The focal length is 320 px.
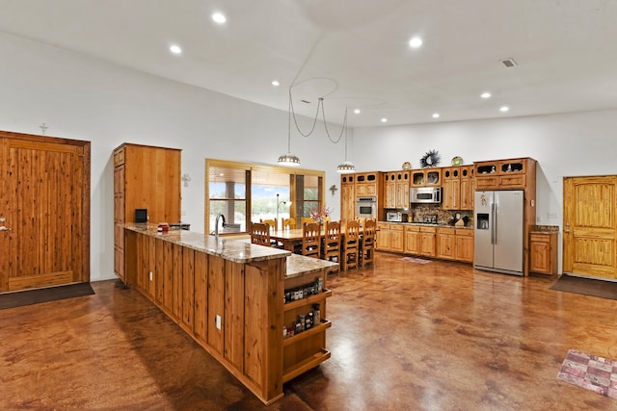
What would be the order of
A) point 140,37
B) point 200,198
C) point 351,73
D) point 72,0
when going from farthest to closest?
1. point 200,198
2. point 351,73
3. point 140,37
4. point 72,0

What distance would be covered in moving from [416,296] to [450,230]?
10.9 ft

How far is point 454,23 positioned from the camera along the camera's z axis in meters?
3.55

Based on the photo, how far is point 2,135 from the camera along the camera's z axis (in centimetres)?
455

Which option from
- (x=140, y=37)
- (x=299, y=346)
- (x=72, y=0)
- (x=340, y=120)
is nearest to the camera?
(x=299, y=346)

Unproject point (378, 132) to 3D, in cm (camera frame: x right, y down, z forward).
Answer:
(202, -212, 926)

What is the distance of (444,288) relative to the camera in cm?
530

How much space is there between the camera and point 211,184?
6789 mm

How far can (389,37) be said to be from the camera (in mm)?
3916

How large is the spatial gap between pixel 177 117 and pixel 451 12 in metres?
4.91

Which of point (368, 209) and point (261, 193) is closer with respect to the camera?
point (261, 193)

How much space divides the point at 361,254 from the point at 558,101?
15.5ft

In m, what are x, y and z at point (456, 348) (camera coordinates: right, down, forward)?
(1.44, 1.40, 3.12)

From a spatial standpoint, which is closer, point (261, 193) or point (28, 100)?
point (28, 100)

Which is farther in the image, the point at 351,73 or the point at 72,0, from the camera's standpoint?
the point at 351,73

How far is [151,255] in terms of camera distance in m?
4.25

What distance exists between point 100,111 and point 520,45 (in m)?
6.25

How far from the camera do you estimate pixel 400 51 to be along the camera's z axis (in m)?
4.28

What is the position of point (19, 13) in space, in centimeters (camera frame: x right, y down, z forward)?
(-358, -238, 397)

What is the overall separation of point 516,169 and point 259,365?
6.58 meters

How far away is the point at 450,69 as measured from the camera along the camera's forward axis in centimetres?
479

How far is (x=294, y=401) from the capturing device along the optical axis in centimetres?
227

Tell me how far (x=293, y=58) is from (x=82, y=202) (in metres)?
4.12
